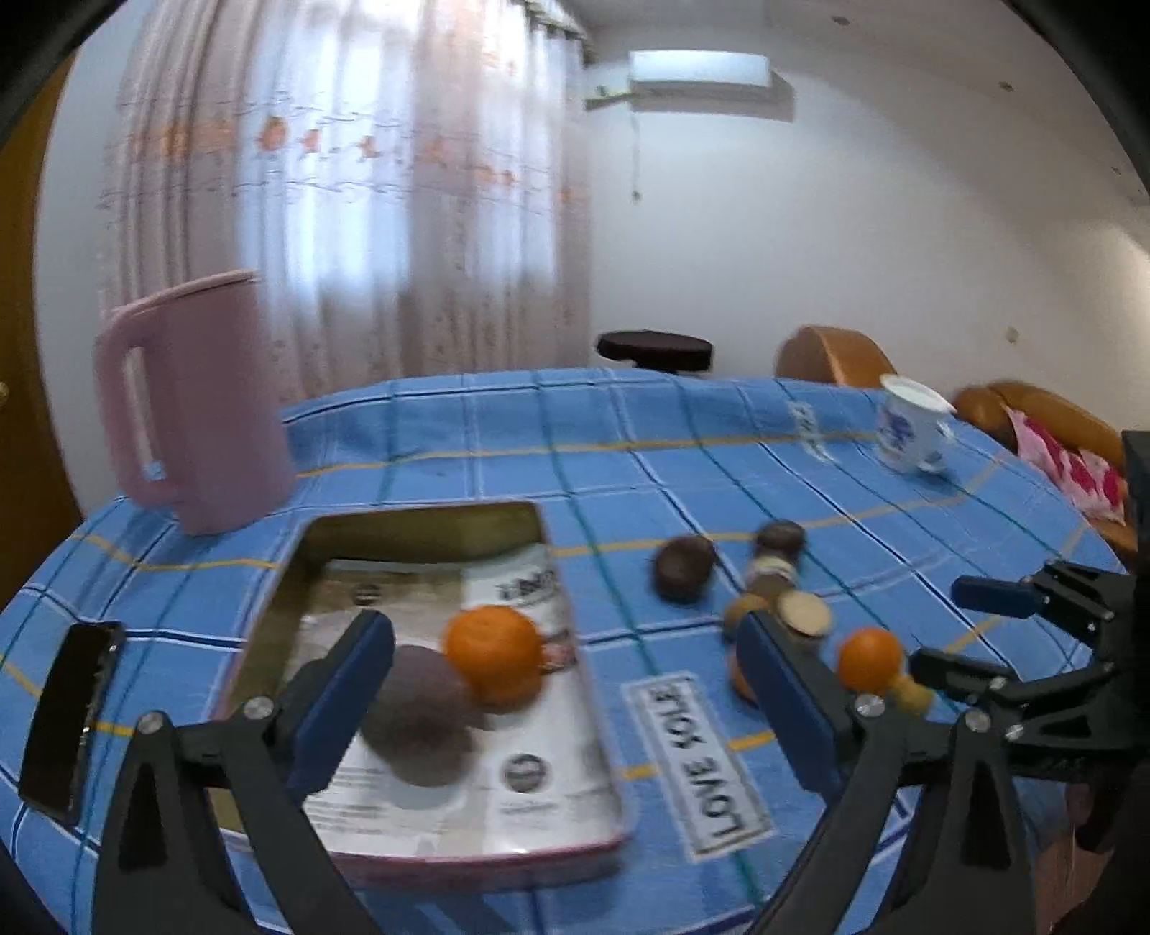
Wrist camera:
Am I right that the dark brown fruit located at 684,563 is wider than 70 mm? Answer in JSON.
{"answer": false}
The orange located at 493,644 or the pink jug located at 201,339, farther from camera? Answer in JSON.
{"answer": "pink jug"}
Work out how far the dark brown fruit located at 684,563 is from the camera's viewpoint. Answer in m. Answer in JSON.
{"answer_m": 0.247}
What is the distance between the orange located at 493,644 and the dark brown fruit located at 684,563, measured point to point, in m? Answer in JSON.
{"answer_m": 0.124}
